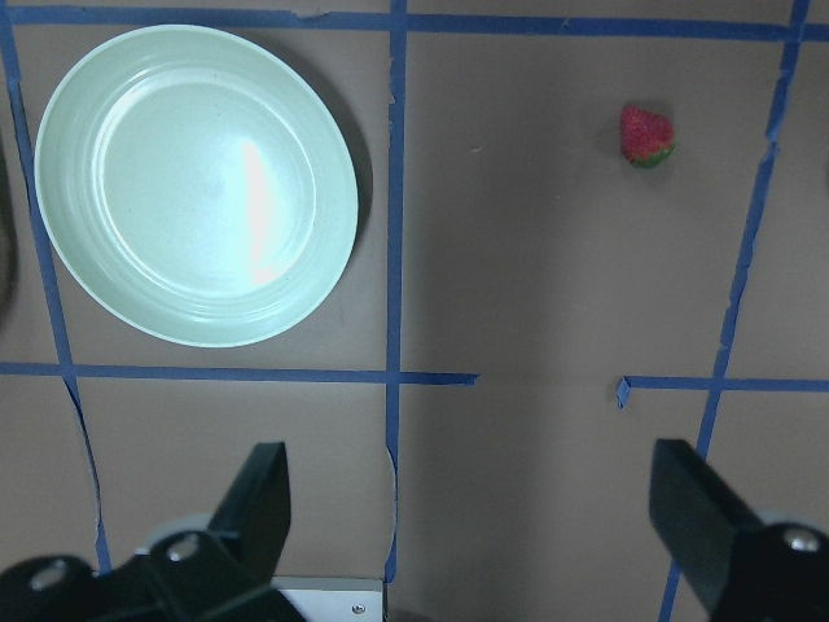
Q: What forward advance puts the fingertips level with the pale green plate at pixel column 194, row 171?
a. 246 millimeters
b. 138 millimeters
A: a. 246 millimeters
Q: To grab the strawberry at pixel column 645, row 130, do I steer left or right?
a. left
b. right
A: b. right
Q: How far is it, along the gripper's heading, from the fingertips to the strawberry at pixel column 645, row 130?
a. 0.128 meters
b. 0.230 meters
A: b. 0.230 meters
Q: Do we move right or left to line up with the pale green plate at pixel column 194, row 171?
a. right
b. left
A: b. left
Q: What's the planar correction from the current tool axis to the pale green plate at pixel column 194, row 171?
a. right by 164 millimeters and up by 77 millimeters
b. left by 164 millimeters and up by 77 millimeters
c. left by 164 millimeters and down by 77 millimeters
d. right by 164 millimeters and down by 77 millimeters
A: b. left by 164 millimeters and up by 77 millimeters
